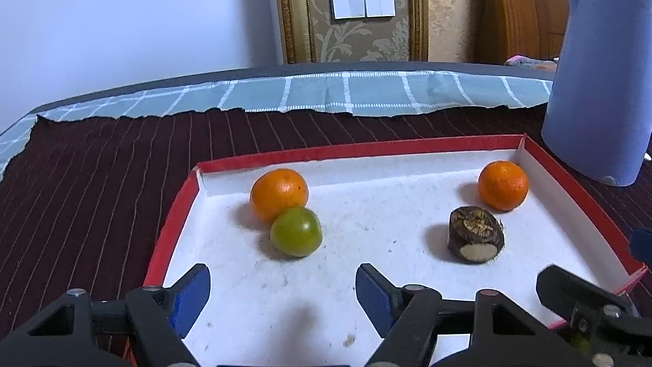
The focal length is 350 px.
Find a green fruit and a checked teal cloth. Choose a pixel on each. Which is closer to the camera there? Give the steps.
Green fruit: at (296, 232), depth ≈ 21.8 cm
Checked teal cloth: at (333, 91), depth ≈ 48.4 cm
Depths: 21.8 < 48.4
Closer to the camera: green fruit
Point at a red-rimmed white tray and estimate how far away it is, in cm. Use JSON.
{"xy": [177, 222], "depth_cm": 23.6}
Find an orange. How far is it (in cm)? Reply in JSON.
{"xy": [279, 195], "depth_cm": 23.7}
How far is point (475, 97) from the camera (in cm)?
43.6
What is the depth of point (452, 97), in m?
0.440
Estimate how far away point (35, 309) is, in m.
0.207
